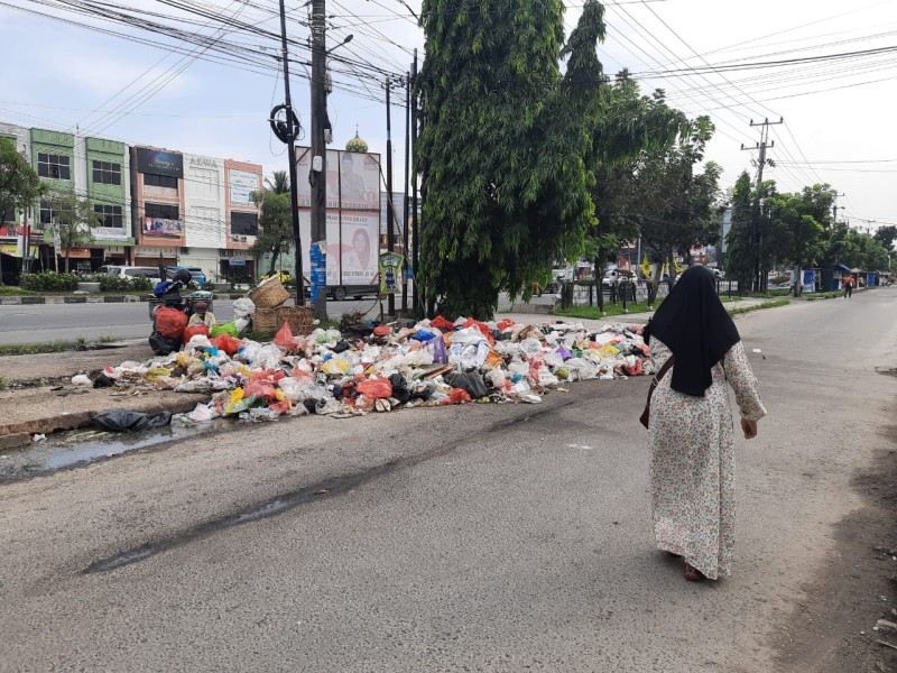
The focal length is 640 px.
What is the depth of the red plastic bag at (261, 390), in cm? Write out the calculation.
Endpoints: (243, 387), (276, 392)
True size ≈ 38.4 cm
Size in pixels = √((276 − 243)² + (392 − 387)²) = 33 px
Distance = focal length × true size / size in pixels = 640 × 38.4 / 33 = 744.7 cm
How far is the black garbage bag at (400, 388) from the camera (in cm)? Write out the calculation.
Endpoints: (397, 372), (402, 404)
True size ≈ 39.9 cm
Size in pixels = √((402 − 397)² + (404 − 372)²) = 32 px
Distance = focal length × true size / size in pixels = 640 × 39.9 / 32 = 798.0 cm
